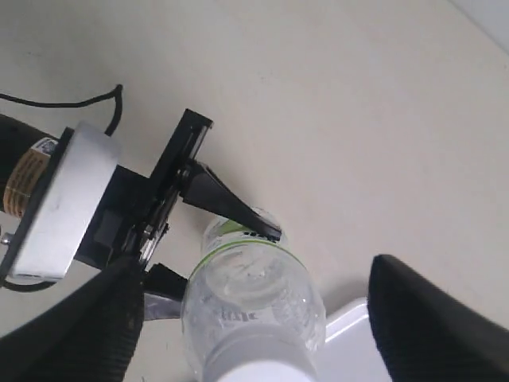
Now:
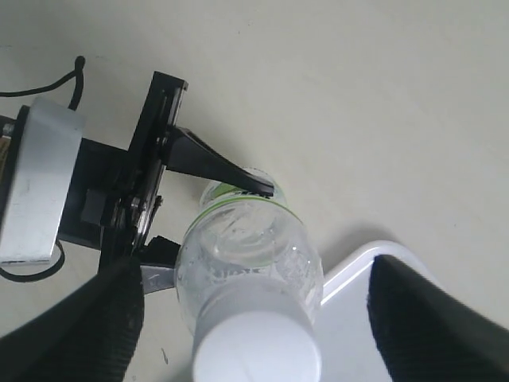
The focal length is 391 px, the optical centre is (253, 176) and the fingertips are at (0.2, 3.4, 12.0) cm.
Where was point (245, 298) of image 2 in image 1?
[255, 348]
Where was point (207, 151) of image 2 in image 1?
[222, 188]
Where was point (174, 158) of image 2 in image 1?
[192, 192]
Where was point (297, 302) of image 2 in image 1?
[303, 354]
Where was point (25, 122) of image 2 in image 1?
[67, 143]
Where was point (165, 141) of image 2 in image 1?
[185, 174]
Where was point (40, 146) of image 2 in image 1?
[78, 167]
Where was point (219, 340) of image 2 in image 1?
out of view
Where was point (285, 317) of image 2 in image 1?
[291, 369]
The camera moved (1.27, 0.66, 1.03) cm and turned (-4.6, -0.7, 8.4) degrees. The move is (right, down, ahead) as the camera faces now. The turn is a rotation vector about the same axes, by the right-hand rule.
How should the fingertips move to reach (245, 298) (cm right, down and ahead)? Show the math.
In image 1: (255, 348)
Lens distortion: small
With the camera's turn undone = (255, 348) rotated by (4.6, 0.7, -8.4) degrees = (282, 310)
Shift in x = 282 − 245 = 37 px
Pixels from centre = 282 − 253 = 29 px
Depth = (focal length × move right − pixels from centre × move ahead) / shift = (391 × 1.27 − 29 × 1.03) / 37 = (496.57 − 29.87) / 37 = 466.7 / 37 = 12.6 cm
Right of the camera = (x − centre x) × depth / focal length = (245 − 253) × 12.6 / 391 = -0.3 cm
Down from the camera = (y − centre y) × depth / focal length = (298 − 176) × 12.6 / 391 = 3.9 cm
From the fingertips = (right, down, depth) − fingertips = (-0.3, 3.9, 12.6) − (0.2, 3.4, 12.0) = (-0.5, 0.5, 0.6) cm
Between the fingers? yes
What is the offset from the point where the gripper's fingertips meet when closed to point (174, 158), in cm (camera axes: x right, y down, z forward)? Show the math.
In image 1: (192, 192)
Lens distortion: small
With the camera's turn undone = (192, 192) rotated by (4.6, 0.7, -8.4) degrees = (198, 169)
Shift in x = 198 − 174 = 24 px
Pixels from centre = 198 − 253 = -55 px
Depth = (focal length × move right − pixels from centre × move ahead) / shift = (391 × 1.27 − (-55) × 1.03) / 24 = (496.57 − (-56.65)) / 24 = 553.22 / 24 = 23.1 cm
Right of the camera = (x − centre x) × depth / focal length = (174 − 253) × 23.1 / 391 = -4.7 cm
Down from the camera = (y − centre y) × depth / focal length = (158 − 176) × 23.1 / 391 = -1.1 cm
From the fingertips = (right, down, depth) − fingertips = (-4.7, -1.1, 23.1) − (0.2, 3.4, 12.0) = (-4.9, -4.5, 11.1) cm
Between the fingers? no
